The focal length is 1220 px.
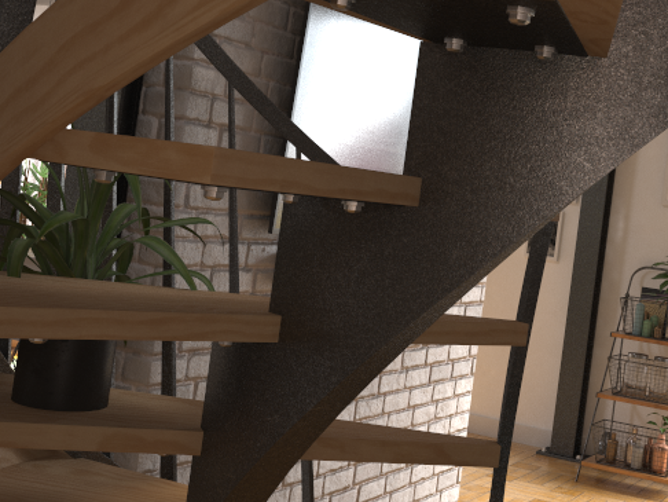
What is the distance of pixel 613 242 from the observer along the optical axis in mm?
6590

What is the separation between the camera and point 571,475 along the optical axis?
20.2 ft

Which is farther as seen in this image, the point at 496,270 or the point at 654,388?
the point at 496,270

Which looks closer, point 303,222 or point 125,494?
point 303,222

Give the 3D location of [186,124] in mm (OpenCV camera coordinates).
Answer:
(-353, -305, 2970)

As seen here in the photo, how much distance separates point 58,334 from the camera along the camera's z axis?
1629 millimetres

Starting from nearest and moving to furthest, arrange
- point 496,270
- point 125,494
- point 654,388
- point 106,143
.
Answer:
point 106,143 < point 125,494 < point 654,388 < point 496,270

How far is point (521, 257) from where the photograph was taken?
6.85 m

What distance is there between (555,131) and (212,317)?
55 centimetres

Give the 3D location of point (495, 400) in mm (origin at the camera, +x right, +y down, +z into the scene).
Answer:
(915, 846, 6920)

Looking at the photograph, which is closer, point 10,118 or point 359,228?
point 10,118

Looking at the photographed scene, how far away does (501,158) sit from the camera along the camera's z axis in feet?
5.31

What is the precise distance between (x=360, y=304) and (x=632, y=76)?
19.4 inches

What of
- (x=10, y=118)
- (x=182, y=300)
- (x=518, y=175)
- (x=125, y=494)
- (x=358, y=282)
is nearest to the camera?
(x=10, y=118)

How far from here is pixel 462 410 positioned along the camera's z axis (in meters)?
4.77

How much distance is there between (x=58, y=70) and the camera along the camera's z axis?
4.57 feet

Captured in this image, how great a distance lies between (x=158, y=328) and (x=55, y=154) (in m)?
0.37

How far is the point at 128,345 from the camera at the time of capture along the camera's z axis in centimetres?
302

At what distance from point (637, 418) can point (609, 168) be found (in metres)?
5.20

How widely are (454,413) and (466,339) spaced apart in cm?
268

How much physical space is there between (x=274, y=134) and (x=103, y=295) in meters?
1.54

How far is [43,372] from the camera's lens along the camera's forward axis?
2.09m

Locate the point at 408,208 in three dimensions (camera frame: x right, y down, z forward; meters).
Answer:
(0.10, -0.06, 1.68)
